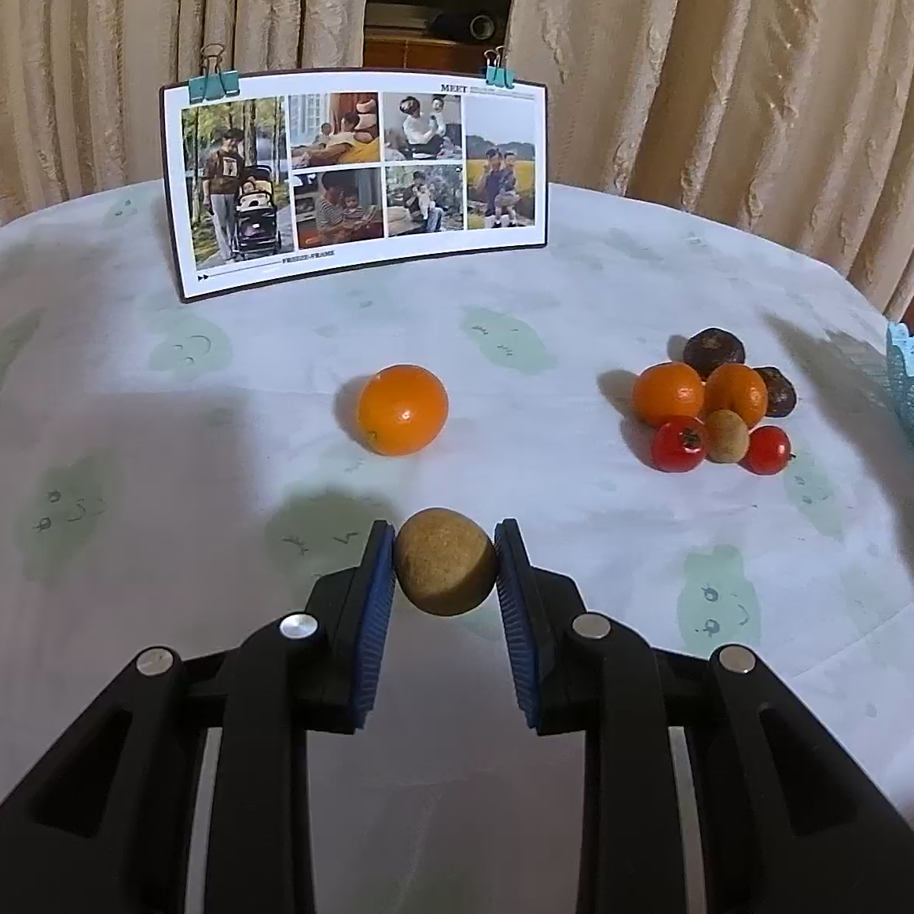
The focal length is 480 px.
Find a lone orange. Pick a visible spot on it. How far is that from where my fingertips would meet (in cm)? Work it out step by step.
Where the fingertips would meet: pixel (442, 537), depth ≈ 13.1 cm
Lone orange: pixel (403, 408), depth ≈ 19.2 cm
Ahead = object depth - fingertip depth = 19.2 - 13.1 = 6.1 cm
Right of the fingertips ≈ -1.6 cm
Down from the fingertips ≈ -3.6 cm
Total distance = sqrt(ahead^2 + right^2 + down^2) = sqrt(6.1^2 + (-1.6)^2 + (-3.6)^2) = 7.3 cm
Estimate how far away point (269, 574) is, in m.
0.158
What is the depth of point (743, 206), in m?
0.673
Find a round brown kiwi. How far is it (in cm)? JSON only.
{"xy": [444, 561], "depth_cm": 10.6}
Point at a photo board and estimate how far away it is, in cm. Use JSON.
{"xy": [364, 176], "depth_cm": 29.8}
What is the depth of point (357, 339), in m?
0.265
